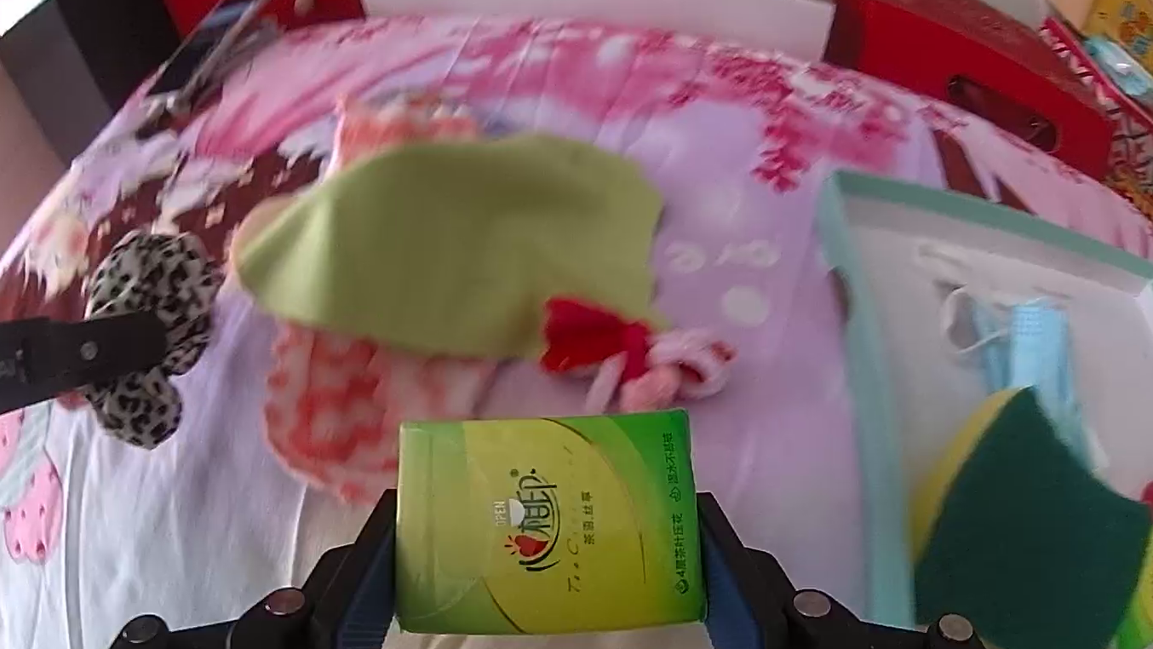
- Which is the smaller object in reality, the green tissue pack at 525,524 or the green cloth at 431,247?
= green tissue pack
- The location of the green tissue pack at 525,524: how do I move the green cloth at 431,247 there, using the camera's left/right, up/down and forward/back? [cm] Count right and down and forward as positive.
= +3.1, +6.7, -5.8
